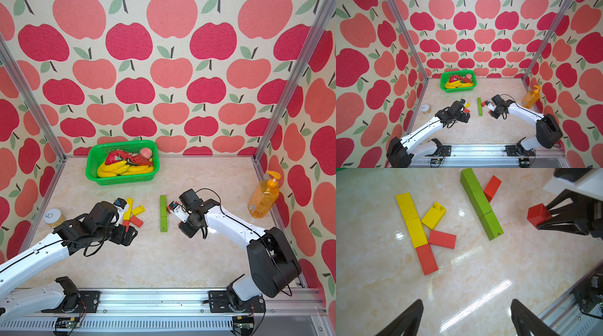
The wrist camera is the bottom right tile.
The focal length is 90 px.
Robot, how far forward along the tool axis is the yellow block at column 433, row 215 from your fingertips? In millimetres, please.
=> 168
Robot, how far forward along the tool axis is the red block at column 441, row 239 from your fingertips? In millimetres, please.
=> 142
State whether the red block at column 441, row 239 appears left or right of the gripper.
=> left
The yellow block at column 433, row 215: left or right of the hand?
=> left
